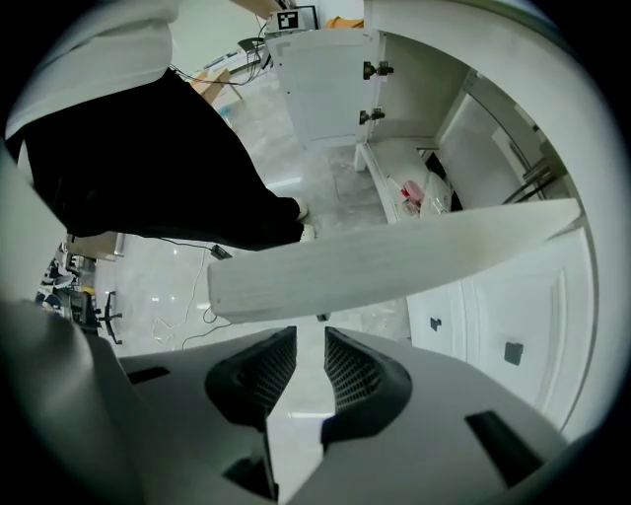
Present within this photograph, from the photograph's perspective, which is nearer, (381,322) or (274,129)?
(381,322)

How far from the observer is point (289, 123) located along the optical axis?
96.1cm

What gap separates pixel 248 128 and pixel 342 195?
1.115 metres

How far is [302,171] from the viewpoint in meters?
0.839

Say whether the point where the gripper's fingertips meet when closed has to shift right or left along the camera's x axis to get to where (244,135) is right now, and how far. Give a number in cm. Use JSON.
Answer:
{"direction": "left", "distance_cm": 58.5}

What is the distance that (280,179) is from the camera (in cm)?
85.7

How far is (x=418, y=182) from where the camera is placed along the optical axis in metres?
0.465

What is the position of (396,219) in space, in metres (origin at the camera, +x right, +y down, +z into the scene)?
(0.283, -0.115, 0.457)

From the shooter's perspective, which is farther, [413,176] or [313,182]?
[313,182]

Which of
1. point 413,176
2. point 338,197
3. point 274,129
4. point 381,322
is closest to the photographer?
point 413,176

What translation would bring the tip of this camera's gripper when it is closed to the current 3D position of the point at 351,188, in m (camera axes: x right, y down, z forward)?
(0.219, -0.405, 0.655)

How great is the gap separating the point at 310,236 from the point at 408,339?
67.7cm

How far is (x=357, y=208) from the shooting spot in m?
0.735

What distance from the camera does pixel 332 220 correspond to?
746 millimetres

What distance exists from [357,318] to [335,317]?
100mm

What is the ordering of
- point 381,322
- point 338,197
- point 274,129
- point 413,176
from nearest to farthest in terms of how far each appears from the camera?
point 413,176 → point 381,322 → point 338,197 → point 274,129

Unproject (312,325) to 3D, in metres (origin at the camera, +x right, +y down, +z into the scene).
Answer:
(-0.002, 0.349, 0.679)

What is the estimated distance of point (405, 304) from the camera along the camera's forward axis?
602 mm

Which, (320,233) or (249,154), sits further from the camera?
(249,154)

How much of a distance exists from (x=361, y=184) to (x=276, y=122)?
93.8 cm

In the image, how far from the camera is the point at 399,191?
0.473 m

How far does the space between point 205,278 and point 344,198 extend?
974 mm

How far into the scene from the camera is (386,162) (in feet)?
1.672

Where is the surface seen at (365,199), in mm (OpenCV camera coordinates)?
(277, -283, 737)

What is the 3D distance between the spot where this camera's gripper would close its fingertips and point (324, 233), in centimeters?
65.6

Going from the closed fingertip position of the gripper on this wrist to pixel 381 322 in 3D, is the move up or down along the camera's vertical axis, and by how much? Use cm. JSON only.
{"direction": "down", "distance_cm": 25.7}

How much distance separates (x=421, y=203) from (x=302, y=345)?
0.786 m
